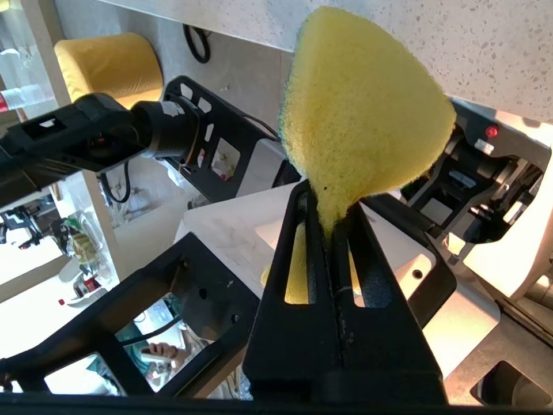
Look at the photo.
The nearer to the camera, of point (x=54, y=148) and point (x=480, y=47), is point (x=480, y=47).
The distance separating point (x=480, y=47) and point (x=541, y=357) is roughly 0.307 metres.
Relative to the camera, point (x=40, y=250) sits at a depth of 3.836 metres.
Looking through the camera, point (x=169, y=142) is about 0.576 metres away.
